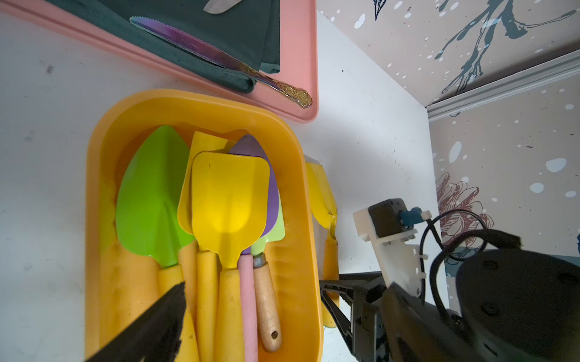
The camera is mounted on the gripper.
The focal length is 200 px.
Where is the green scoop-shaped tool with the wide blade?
It is in the yellow-orange container.

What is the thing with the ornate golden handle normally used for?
It is normally used for cutting or spreading food.

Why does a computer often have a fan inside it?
The fan moves air to keep the parts from overheating.

Tell me the distance from the camera to the yellow-orange storage box @ 188,100. Use centimeters. Answer in JSON.
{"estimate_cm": 14.8}

does the yellow shovel @ 320,193 sit closer to the lens than pixel 135,37 does
Answer in JSON.
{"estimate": false}

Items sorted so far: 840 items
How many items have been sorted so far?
So far, 840 items have been sorted.

how far is the yellow-orange storage box @ 188,100 from the pink tray @ 298,47 in real life
Use centimeters. Answer in JSON.
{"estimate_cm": 23.6}

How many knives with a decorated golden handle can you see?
One

Please tell me whether pixel 412,165 or the pink tray @ 298,47 is farther from the camera. Answer in JSON.
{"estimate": "pixel 412,165"}

